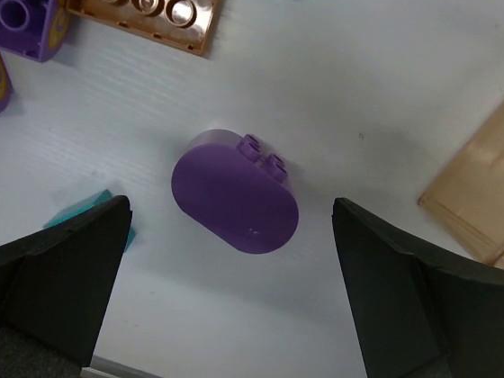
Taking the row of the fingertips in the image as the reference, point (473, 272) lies below it.
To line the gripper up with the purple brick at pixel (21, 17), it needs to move 0.093 metres left.
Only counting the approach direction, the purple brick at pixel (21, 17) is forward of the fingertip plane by 0.065 metres.
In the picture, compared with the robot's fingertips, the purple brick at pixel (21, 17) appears higher.
